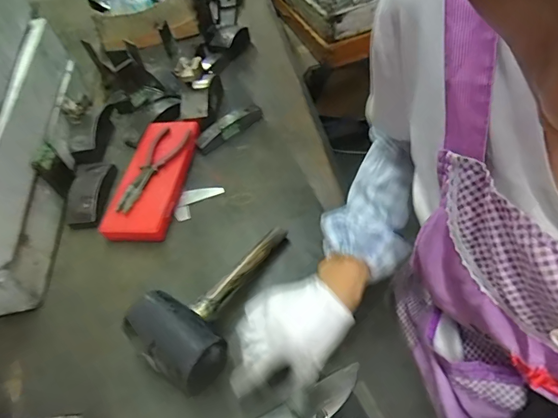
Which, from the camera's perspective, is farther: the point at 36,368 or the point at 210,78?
the point at 210,78

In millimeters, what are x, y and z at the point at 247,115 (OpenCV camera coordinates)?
(-60, -177, 748)

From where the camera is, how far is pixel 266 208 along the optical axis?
24.27 inches

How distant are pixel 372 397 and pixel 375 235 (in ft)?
0.583

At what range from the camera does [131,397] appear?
1.477 ft

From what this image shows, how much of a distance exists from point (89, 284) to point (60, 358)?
0.109 metres

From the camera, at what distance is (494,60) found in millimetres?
221

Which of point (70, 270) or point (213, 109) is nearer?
point (70, 270)

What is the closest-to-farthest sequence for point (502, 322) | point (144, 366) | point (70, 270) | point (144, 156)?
point (502, 322)
point (144, 366)
point (70, 270)
point (144, 156)

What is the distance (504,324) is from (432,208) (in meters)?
0.097

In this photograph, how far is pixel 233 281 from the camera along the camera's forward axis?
1.644 feet

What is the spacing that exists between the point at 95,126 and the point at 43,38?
20.0 cm

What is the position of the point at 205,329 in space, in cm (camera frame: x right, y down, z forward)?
(-8.2, 13.3, 43.4)

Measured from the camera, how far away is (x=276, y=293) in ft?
1.436

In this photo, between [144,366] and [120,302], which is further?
[120,302]

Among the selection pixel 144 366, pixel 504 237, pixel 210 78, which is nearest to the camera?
pixel 504 237

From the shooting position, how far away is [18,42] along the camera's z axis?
2.318 ft

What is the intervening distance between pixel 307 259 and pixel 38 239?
405mm

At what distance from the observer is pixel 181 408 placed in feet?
1.475

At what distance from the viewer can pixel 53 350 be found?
520 mm

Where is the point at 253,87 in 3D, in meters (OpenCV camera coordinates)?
(-0.060, -0.288, 0.931)

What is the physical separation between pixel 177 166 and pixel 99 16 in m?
0.592

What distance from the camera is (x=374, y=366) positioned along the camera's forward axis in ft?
1.451
